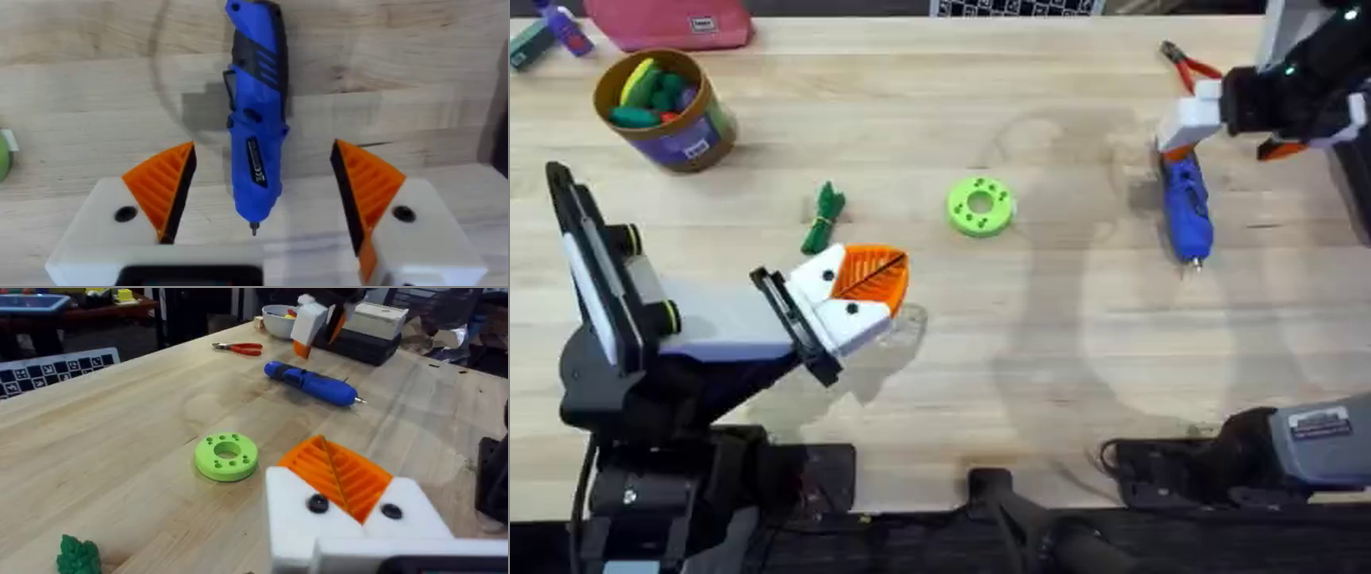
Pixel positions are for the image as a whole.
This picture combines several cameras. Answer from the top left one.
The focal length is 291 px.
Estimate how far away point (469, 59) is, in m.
0.278
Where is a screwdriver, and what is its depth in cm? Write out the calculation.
Location: (255, 126)
Opposite edges: (228, 117), (285, 117)
Apparent span = 285 - 228 = 57 px
True span: about 5.0 cm
Distance from the camera = focal length * true span / apparent span = 291 * 5.0 / 57 = 25.5 cm
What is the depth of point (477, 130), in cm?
30.8
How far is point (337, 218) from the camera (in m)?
0.339
